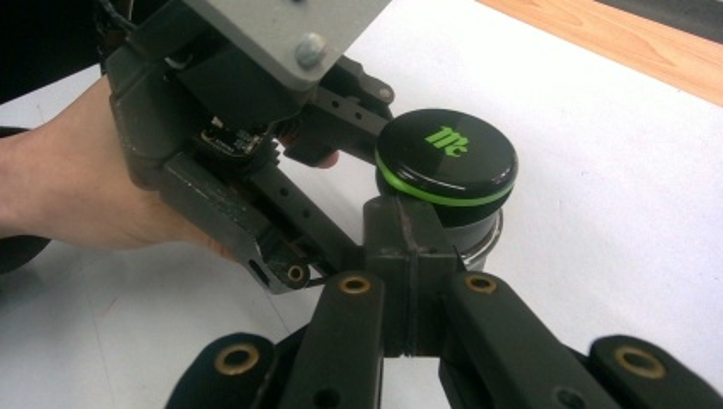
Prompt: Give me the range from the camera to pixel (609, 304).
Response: 180mm

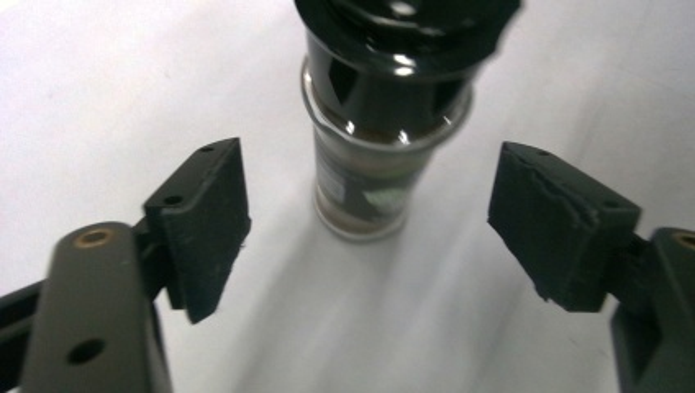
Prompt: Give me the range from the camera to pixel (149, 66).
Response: 181mm

